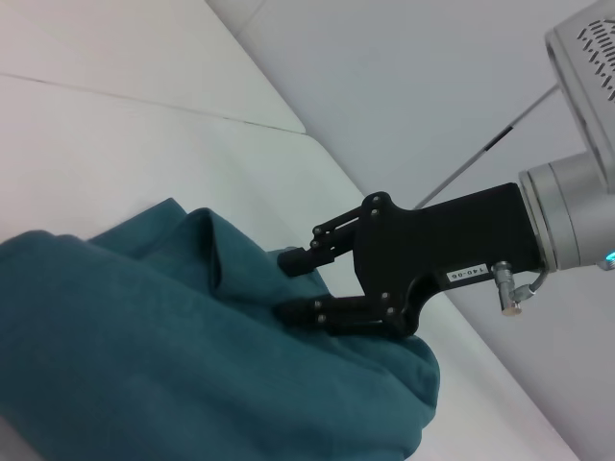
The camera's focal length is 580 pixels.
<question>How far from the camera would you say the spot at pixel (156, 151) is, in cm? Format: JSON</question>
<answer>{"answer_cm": 47.3}</answer>
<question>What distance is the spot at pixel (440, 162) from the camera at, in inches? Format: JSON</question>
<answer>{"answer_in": 29.8}</answer>
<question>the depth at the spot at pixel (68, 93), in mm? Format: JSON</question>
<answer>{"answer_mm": 438}</answer>
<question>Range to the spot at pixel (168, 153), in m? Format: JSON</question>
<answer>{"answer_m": 0.485}</answer>
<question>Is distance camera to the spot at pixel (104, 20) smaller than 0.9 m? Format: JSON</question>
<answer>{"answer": true}</answer>
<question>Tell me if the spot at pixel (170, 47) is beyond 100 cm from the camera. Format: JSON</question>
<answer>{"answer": false}</answer>
